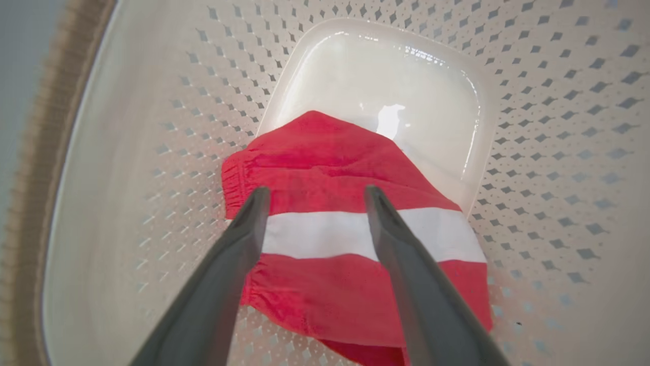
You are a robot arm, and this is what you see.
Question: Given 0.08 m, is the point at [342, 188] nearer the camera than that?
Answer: No.

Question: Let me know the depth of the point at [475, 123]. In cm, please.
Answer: The camera is 19.8 cm from the point at [475, 123].

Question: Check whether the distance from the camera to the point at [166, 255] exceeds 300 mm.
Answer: No.

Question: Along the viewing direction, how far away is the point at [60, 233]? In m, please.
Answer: Maybe 0.098 m.

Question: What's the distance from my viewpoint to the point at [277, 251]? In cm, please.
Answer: I'd say 15.1 cm.

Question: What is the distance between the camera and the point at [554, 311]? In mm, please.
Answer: 106 mm or so.

